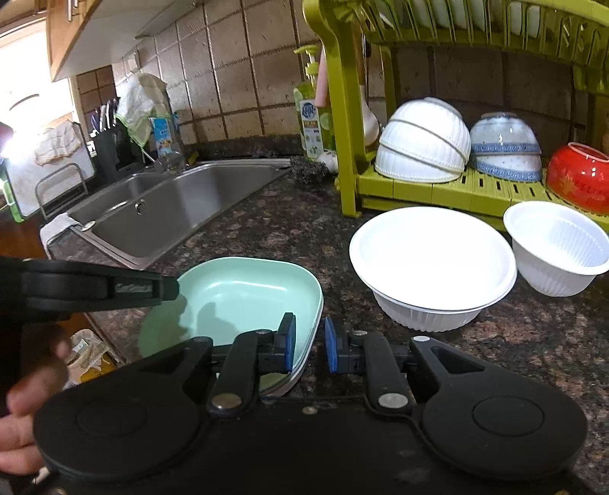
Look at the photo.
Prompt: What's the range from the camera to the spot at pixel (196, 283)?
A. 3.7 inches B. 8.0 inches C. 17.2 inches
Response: B

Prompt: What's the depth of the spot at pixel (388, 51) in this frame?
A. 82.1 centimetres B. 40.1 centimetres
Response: B

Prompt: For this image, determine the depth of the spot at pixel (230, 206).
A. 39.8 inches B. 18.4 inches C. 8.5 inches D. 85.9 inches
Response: B

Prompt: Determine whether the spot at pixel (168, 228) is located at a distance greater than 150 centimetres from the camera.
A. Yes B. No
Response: B

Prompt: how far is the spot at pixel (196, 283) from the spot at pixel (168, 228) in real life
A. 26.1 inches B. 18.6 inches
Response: A

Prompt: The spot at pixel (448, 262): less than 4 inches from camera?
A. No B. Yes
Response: A

